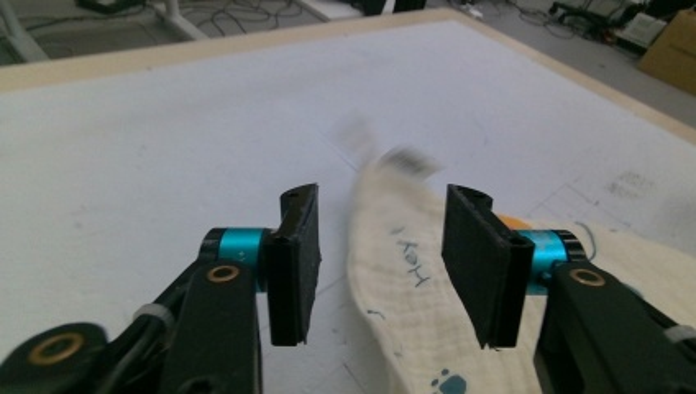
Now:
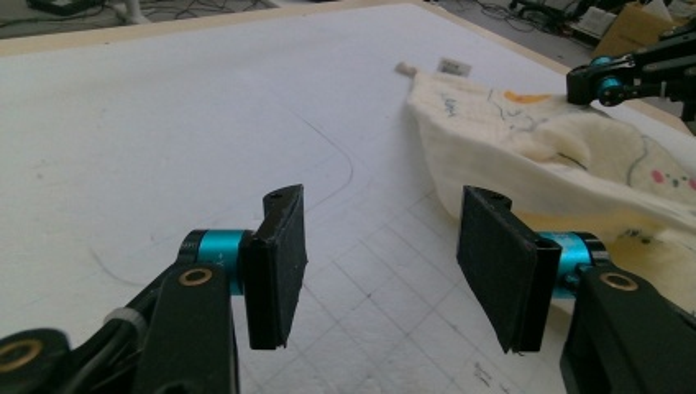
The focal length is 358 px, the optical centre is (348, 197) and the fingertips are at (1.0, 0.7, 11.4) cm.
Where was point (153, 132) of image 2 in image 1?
[191, 173]
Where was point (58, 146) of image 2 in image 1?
[97, 189]
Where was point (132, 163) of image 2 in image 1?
[169, 210]
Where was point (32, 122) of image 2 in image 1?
[71, 160]
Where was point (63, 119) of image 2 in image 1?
[102, 156]
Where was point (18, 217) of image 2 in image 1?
[55, 274]
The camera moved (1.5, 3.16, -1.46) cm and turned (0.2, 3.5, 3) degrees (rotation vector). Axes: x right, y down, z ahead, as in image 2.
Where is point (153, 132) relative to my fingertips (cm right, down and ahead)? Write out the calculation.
Same point in image 1: (191, 173)
Lens distortion: small
With the camera's turn undone = (191, 173) rotated by (-0.2, -3.5, -3) degrees = (163, 183)
Parallax in y = 183 - 132 = 51 px
Pixels from centre = 183 - 197 = -14 px
Depth = (focal length × move down - pixels from centre × move ahead) / parallax = (358 × 3.16 - (-14) × (-1.46)) / 51 = (1131.28 - 20.44) / 51 = 1110.84 / 51 = 21.8 cm
Right of the camera = (x - centre x) × depth / focal length = (153 - 348) × 21.8 / 358 = -11.9 cm
Down from the camera = (y - centre y) × depth / focal length = (132 - 197) × 21.8 / 358 = -4.0 cm
Offset = (right, down, depth) - fingertips = (-11.9, -4.0, 21.8) - (1.0, 0.7, 11.4) = (-12.9, -4.7, 10.4) cm
Between the fingers? no
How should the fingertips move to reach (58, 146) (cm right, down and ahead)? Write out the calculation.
Same point in image 1: (97, 189)
Lens distortion: small
With the camera's turn undone = (97, 189) rotated by (-0.2, -3.5, -3) degrees = (63, 204)
Parallax in y = 204 - 146 = 58 px
Pixels from centre = 204 - 197 = 7 px
Depth = (focal length × move down - pixels from centre × move ahead) / parallax = (358 × 3.16 - 7 × (-1.46)) / 58 = (1131.28 - (-10.22)) / 58 = 1141.5 / 58 = 19.7 cm
Right of the camera ≈ -16.2 cm
Down from the camera ≈ -2.8 cm
Offset = (right, down, depth) - fingertips = (-16.2, -2.8, 19.7) - (1.0, 0.7, 11.4) = (-17.2, -3.5, 8.3) cm
Between the fingers? no
